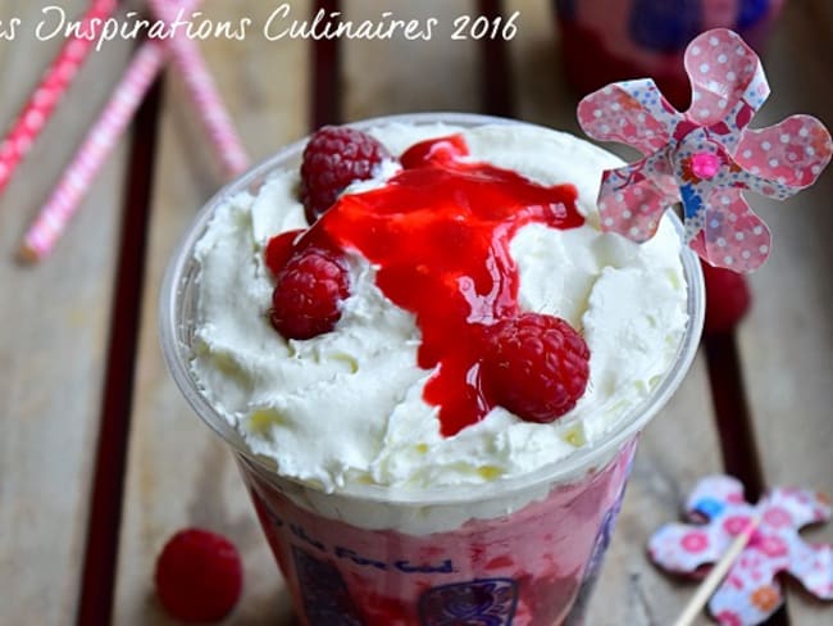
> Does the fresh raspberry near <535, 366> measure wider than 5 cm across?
no
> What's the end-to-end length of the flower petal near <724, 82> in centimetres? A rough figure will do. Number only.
2
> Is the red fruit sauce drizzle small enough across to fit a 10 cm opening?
yes
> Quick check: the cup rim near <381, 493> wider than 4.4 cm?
yes
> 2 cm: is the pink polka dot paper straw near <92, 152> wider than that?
no
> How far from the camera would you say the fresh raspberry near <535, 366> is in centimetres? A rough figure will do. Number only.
31
